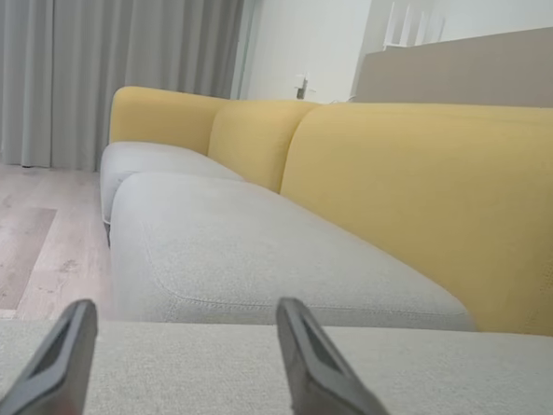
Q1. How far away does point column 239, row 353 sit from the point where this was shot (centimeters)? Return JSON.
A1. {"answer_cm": 39.4}

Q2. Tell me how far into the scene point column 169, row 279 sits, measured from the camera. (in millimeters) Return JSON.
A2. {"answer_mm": 660}

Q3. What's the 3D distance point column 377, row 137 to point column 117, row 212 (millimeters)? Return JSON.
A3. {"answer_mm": 718}

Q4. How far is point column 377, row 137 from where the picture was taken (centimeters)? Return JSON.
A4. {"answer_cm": 125.8}

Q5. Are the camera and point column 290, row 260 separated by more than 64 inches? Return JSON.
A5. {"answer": false}

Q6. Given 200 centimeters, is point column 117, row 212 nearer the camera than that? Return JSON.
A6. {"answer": true}

